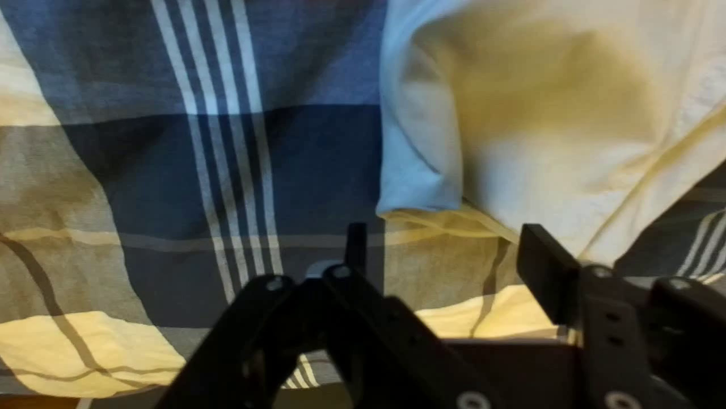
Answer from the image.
Could you tell me how far apart the spot at pixel (699, 289) and the spot at pixel (649, 250) really are? -> 204 mm
Could you tell me how far apart the spot at pixel (370, 120) and the spot at pixel (322, 46) really are? -> 40 mm
Could you tell me how far apart the spot at pixel (58, 162) and the spot at pixel (112, 230) really are? -> 49 mm
Check the photo: how much farther is the spot at pixel (649, 250) than the spot at pixel (647, 384)? -> 215 mm
What's the distance from my viewpoint to the spot at pixel (699, 289)? -> 114 mm
